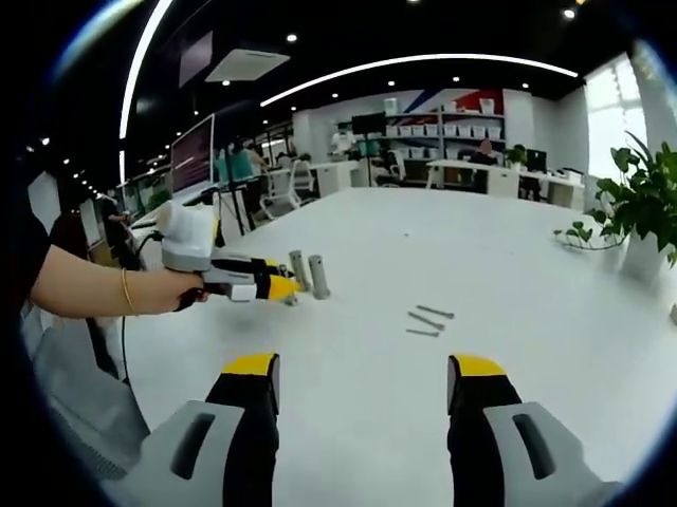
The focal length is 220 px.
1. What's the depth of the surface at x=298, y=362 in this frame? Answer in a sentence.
Measured from the camera, the surface at x=298, y=362 is 22.4 cm away.
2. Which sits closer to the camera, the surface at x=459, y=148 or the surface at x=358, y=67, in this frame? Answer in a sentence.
Looking at the surface at x=459, y=148 and the surface at x=358, y=67, the camera sits closer to the surface at x=358, y=67.
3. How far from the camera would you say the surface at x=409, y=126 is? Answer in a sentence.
The camera is separated from the surface at x=409, y=126 by 461.0 cm.
